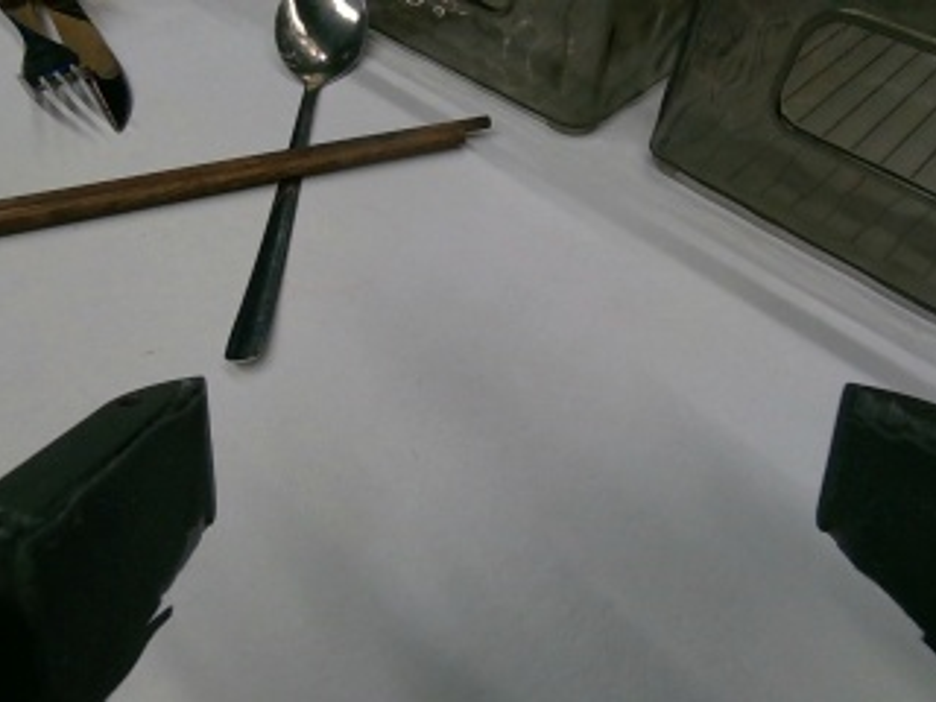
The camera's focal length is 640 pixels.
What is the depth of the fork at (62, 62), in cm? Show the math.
Real span ≈ 3.6 cm
Edge pixels: (28, 85), (102, 38)
Apparent span = √((102 − 28)² + (85 − 38)²) = 88 px
Distance = focal length × real span ÷ apparent span = 640 × 3.6 ÷ 88 = 26.2 cm
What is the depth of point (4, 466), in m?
0.149
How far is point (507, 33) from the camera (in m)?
0.216
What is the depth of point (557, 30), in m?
0.204
